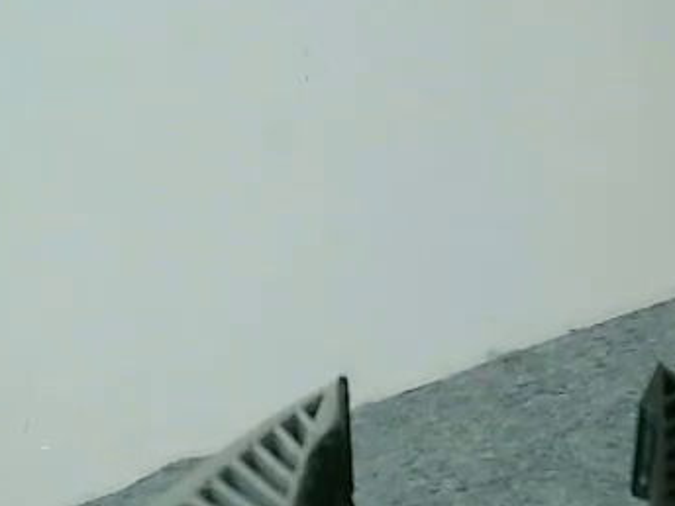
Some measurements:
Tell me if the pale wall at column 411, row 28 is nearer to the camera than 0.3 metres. no
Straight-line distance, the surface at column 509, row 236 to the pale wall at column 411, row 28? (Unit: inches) 4.8 inches
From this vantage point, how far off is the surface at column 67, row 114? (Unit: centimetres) 44.8 centimetres
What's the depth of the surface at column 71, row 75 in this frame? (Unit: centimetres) 44.3 centimetres
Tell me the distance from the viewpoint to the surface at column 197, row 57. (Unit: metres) 0.443 metres
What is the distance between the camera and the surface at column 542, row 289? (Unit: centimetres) 48.6 centimetres
